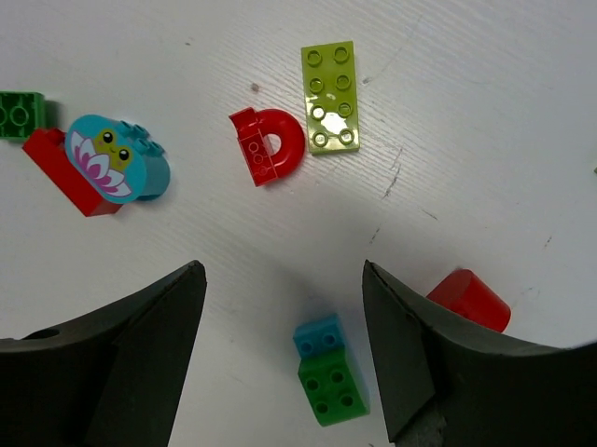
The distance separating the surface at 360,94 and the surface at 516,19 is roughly 0.101 meters.
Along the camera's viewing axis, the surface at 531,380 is 0.047 meters out.
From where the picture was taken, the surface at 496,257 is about 0.238 meters away.
